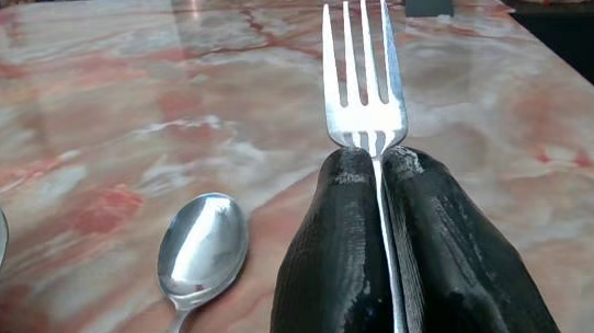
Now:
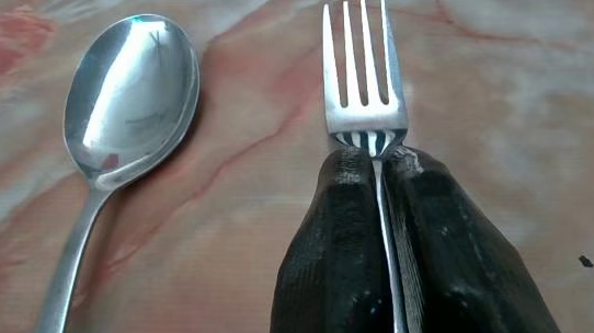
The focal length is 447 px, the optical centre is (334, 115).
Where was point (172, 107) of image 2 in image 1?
[231, 255]
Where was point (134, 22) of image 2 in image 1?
[208, 198]
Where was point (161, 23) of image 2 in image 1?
[224, 198]
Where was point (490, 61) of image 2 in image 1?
hidden
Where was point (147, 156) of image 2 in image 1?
[213, 287]
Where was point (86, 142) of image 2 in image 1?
[173, 277]
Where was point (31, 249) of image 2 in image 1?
out of view
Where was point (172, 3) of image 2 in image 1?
[225, 184]
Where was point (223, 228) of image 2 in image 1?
out of view
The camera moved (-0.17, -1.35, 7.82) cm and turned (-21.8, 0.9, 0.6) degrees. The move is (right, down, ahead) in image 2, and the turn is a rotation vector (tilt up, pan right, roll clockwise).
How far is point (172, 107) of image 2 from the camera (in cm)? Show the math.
Match in image 1: (231, 255)
Lens distortion: small
Without the rotation = (231, 255) rotated by (21.8, -0.9, -0.6) degrees = (229, 82)
Parallax in x = 229 - 172 = 57 px
Pixels from centre = 229 - 334 = -105 px
Depth = (focal length · move right - pixels from centre · move ahead) / parallax = (447 · (-0.17) - (-105) · 7.82) / 57 = (-75.99 - (-821.1)) / 57 = 745.11 / 57 = 13.1 cm
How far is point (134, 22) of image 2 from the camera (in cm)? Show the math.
Match in image 1: (208, 198)
Lens distortion: small
Without the rotation = (208, 198) rotated by (21.8, -0.9, -0.6) degrees = (200, 27)
Parallax in x = 200 - 134 = 66 px
Pixels from centre = 200 - 334 = -134 px
Depth = (focal length · move right - pixels from centre · move ahead) / parallax = (447 · (-0.17) - (-134) · 7.82) / 66 = (-75.99 - (-1047.88)) / 66 = 971.89 / 66 = 14.7 cm
